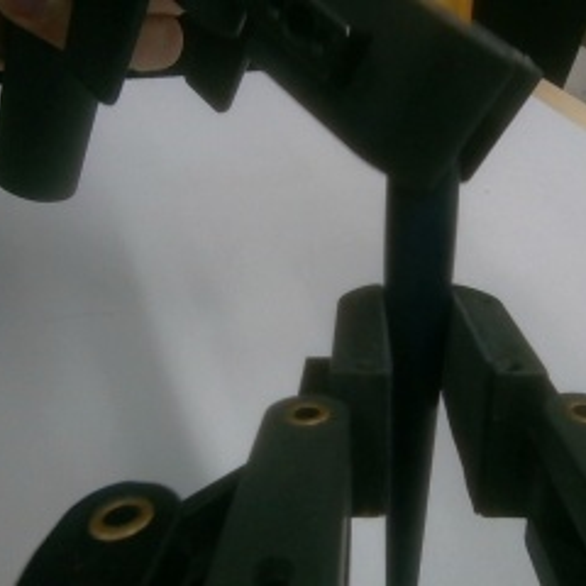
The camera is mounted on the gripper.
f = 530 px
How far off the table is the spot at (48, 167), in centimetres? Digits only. 9.5
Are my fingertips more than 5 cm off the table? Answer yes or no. yes
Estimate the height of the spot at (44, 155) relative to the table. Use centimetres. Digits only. 9.9
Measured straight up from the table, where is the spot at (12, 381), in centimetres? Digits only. 0.0
